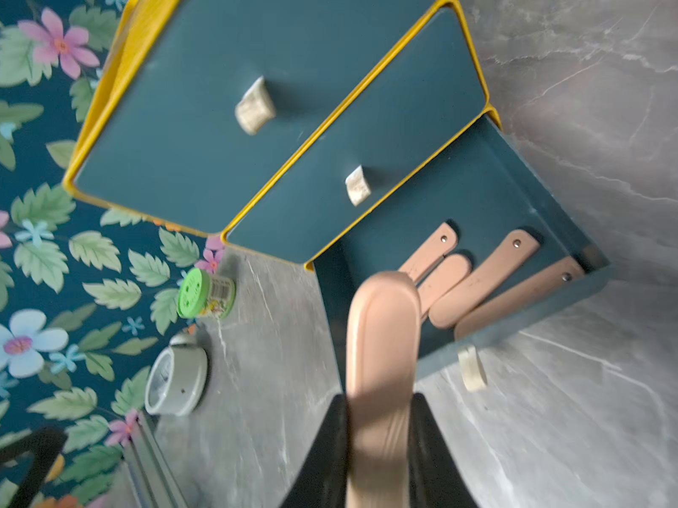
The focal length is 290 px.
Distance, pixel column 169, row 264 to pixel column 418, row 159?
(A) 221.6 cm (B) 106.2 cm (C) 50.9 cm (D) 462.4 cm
(C)
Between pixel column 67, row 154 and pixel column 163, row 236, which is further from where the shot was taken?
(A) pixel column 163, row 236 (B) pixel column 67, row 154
(A)
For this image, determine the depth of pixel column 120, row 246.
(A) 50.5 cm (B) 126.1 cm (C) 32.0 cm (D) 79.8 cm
(A)
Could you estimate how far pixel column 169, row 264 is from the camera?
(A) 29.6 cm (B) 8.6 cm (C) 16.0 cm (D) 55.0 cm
(D)
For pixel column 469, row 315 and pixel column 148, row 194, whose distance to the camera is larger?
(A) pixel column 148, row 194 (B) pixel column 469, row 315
(B)
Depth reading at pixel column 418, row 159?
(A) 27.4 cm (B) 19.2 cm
(B)
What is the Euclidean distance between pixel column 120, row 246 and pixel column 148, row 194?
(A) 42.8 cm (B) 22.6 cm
(A)
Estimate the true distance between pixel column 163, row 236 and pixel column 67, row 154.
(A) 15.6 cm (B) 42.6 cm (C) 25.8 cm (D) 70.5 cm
(A)
